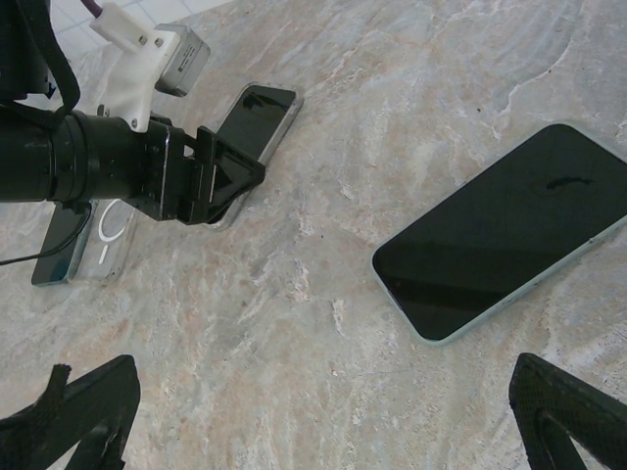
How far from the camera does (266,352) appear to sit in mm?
269

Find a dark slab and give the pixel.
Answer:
(57, 245)

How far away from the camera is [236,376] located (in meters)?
0.272

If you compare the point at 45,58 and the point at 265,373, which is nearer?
the point at 45,58

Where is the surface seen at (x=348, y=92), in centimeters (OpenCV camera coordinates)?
(2.7, -12.5, 33.4)

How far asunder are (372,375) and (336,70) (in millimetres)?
268

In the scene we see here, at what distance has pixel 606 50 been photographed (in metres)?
0.245

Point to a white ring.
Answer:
[110,235]

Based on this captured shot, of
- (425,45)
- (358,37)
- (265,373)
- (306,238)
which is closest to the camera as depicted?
(265,373)

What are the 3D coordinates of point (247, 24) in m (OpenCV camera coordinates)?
(-0.084, -0.252, 0.456)

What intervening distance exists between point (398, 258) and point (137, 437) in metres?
0.238

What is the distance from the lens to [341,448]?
8.73 inches

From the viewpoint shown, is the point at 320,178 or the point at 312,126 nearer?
the point at 320,178

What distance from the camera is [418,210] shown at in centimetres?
26.0

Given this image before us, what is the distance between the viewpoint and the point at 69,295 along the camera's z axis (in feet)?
1.312

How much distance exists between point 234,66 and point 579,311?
15.81 inches

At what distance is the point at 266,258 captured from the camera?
0.989 feet

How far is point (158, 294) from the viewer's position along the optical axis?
340mm

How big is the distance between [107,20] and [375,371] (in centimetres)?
27.0
